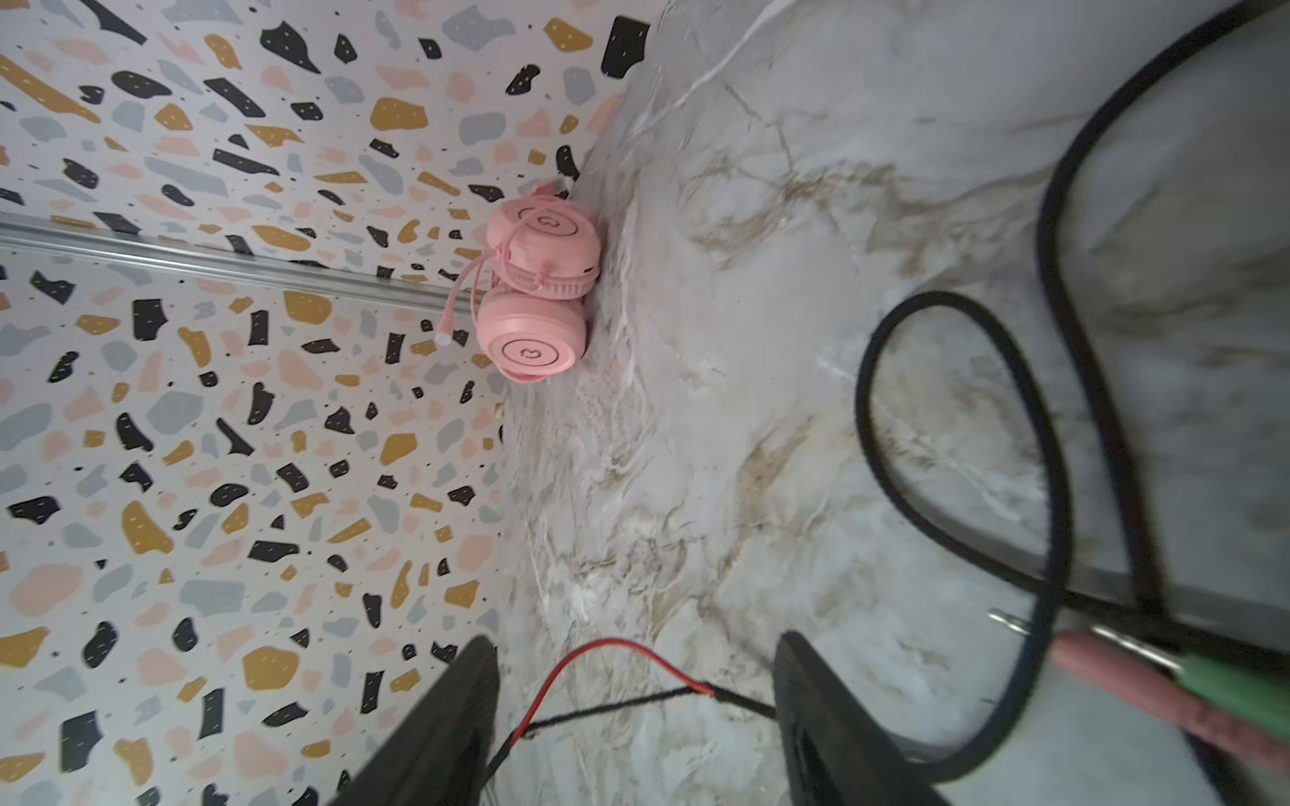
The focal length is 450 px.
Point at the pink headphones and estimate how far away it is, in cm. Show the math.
Location: (544, 242)
Endpoints: (499, 370), (562, 199)
Size in the image = √((562 − 499)² + (370 − 199)²) = 182 px
Real size ≈ 15.9 cm
Distance = focal length × real size ÷ size in the image = 450 × 15.9 ÷ 182 = 39.3 cm
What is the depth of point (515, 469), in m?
0.668
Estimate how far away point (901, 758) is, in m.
0.063
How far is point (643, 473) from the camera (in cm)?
31.9
